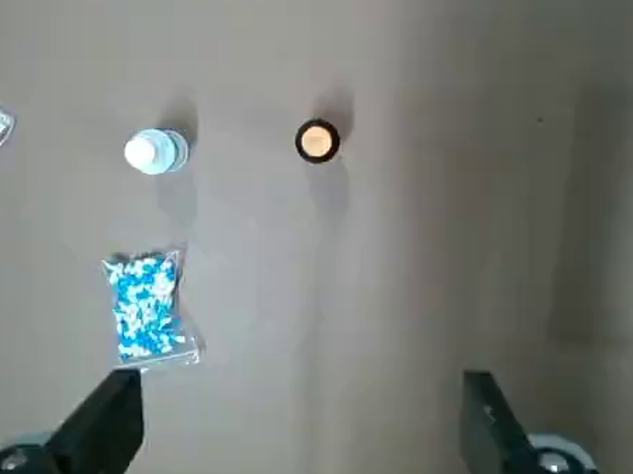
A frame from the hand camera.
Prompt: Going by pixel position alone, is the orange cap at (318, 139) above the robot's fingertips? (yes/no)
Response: yes

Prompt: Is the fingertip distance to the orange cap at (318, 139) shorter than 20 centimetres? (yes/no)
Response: no

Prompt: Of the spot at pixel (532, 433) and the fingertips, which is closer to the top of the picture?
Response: the fingertips

